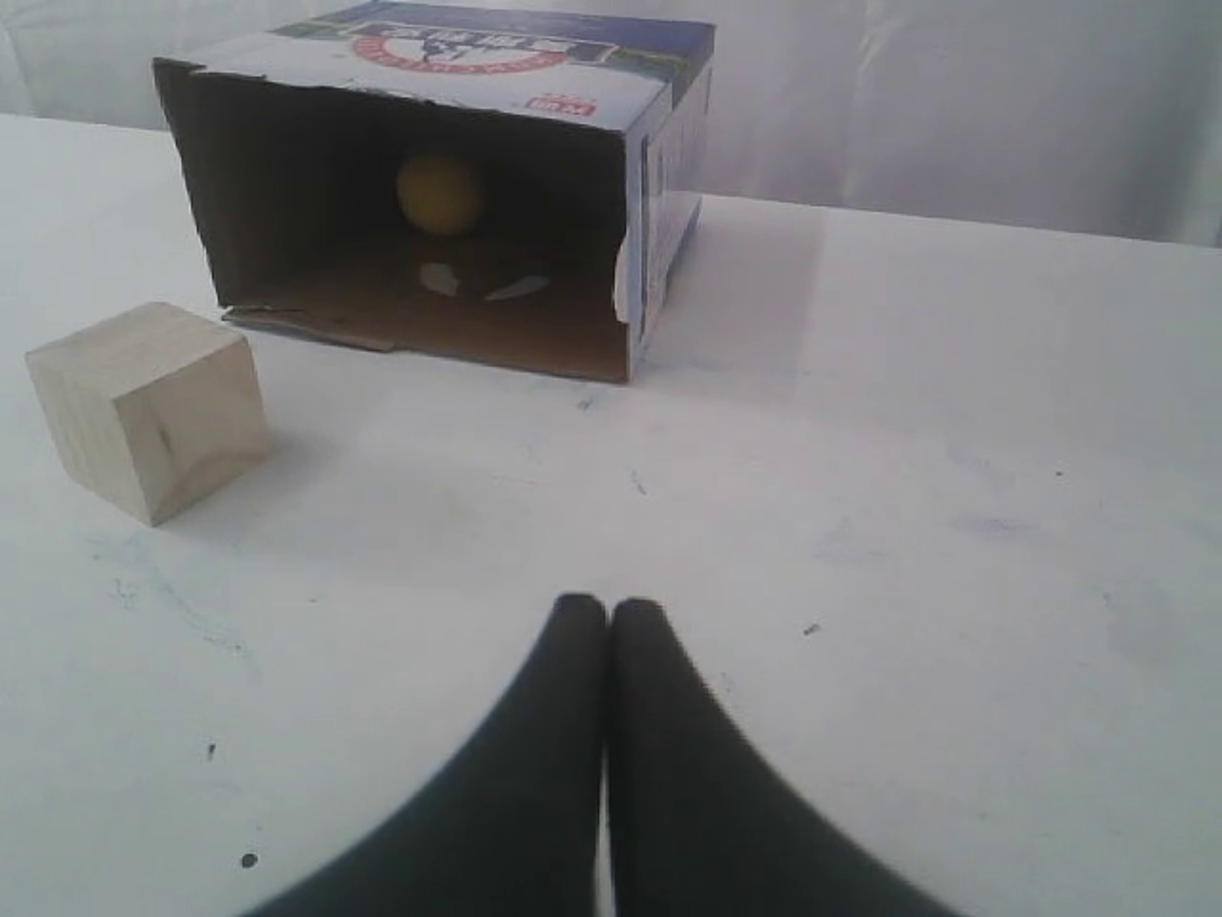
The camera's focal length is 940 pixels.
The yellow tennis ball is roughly 5.6 cm across.
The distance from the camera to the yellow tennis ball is 61.0 cm.
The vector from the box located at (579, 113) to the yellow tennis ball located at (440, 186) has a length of 20.2 cm.
